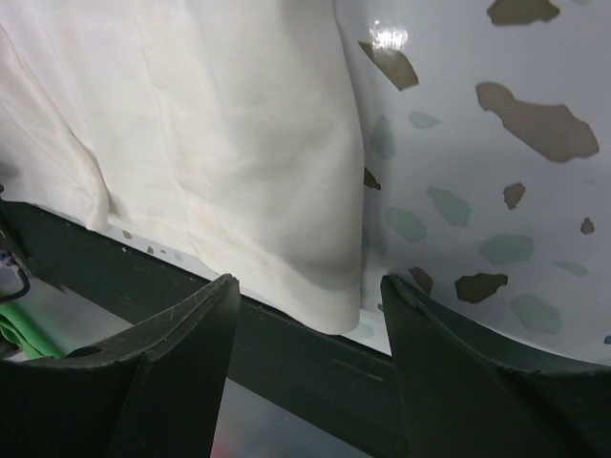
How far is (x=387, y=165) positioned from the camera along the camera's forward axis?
0.12m

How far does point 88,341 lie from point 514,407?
575 millimetres

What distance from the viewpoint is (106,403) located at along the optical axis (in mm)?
54

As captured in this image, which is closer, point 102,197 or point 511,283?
point 511,283

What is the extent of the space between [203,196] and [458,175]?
10.7 cm

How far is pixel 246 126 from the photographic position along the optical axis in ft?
0.41

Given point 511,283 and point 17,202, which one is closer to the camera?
point 511,283

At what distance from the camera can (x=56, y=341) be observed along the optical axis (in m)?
0.65

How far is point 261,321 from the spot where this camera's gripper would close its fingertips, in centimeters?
8.3

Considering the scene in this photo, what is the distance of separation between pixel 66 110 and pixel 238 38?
13.7cm

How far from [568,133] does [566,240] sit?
32 mm

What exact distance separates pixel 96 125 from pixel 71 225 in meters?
0.14

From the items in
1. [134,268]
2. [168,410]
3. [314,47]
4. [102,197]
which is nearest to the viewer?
[168,410]

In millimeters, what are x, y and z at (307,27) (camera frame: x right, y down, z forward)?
(-1, -53, 95)

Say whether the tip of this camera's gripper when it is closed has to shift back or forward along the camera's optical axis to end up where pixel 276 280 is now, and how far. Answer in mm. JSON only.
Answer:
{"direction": "forward", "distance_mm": 19}

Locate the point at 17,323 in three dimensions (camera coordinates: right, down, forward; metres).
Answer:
(-0.501, 0.151, 0.629)

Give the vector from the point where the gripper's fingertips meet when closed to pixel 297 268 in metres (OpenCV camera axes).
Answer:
(-0.005, -0.004, 0.009)

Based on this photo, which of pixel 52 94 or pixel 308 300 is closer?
pixel 308 300

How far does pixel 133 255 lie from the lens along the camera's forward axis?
0.851 feet

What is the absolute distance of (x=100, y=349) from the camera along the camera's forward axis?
73 mm

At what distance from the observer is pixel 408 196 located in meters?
0.12

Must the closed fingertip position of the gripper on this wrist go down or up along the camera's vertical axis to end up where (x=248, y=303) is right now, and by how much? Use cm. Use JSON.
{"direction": "down", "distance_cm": 2.2}

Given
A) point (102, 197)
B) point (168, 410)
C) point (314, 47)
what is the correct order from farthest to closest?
point (102, 197) > point (314, 47) > point (168, 410)

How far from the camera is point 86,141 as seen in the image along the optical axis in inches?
7.73

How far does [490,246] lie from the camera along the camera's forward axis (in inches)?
4.61

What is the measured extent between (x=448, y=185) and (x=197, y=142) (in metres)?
0.09

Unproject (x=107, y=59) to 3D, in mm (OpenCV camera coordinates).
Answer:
(-84, -72, 152)
